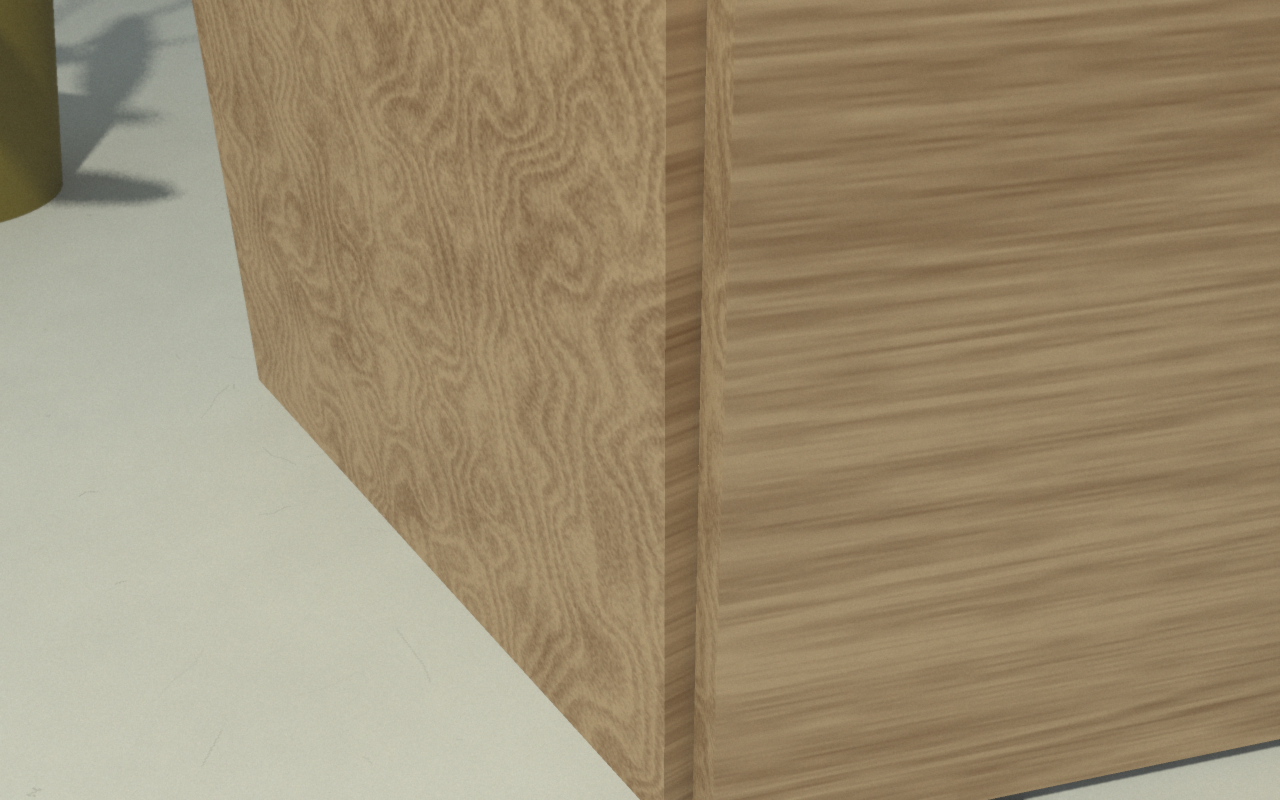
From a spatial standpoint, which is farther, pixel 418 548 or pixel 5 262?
pixel 5 262

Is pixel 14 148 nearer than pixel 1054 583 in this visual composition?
No

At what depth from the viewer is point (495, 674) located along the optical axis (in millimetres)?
326

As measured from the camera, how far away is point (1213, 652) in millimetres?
282

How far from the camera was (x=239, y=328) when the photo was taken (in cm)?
47.1

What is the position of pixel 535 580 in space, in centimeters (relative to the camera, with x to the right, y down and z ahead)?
(-2.3, 3.9, 30.3)

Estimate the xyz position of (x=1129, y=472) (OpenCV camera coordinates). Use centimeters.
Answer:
(8.8, 1.3, 25.0)

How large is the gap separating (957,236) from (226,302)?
33.5 cm

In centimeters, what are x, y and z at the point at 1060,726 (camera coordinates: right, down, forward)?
(8.5, 6.6, 28.2)

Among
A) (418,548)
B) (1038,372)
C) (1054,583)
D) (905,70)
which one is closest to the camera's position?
(905,70)

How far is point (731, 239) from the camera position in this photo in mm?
205

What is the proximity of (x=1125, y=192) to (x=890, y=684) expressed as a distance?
0.334 feet

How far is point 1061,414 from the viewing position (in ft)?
0.783

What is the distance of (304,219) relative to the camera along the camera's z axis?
1.170 ft

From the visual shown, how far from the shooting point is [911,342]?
0.223 m

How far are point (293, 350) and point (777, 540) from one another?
0.208 meters

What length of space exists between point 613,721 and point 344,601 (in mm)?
91

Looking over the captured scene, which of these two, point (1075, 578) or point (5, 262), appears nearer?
point (1075, 578)

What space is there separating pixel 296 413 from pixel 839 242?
0.249 meters

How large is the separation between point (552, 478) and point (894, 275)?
3.64 inches

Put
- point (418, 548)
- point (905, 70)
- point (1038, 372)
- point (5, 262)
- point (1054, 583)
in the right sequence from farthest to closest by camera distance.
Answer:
point (5, 262) → point (418, 548) → point (1054, 583) → point (1038, 372) → point (905, 70)

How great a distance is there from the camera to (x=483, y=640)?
0.336 metres

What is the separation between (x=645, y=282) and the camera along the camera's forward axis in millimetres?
226
